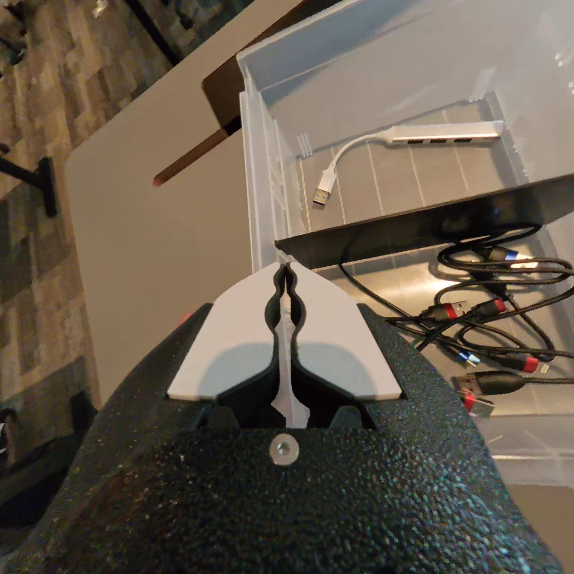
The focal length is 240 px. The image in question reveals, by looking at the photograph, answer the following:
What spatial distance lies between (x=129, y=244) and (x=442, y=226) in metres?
0.351

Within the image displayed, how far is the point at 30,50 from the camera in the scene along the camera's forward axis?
7.650 ft

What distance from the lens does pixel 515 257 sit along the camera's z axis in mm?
175

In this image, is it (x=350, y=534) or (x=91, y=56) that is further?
(x=91, y=56)

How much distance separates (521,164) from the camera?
0.193 m

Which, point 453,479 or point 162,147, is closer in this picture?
point 453,479

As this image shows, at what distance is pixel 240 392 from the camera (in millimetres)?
65

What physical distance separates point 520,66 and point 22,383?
2352 millimetres

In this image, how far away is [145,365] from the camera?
7.0 cm

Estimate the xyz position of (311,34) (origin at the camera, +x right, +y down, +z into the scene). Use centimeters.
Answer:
(1.7, -17.7, 16.9)

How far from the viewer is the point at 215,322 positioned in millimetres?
86

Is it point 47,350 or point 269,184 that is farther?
point 47,350

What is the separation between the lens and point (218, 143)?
0.311 m

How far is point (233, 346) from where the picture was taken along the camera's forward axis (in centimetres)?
7.6

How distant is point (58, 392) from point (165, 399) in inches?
75.28

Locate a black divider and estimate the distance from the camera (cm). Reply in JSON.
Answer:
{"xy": [435, 214], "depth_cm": 14.9}

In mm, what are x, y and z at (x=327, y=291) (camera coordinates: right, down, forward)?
(17, 2, 102)

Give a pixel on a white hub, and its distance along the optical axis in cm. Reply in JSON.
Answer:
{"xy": [444, 133], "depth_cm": 21.1}

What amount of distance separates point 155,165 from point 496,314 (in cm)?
41.4

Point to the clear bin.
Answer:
[250, 161]
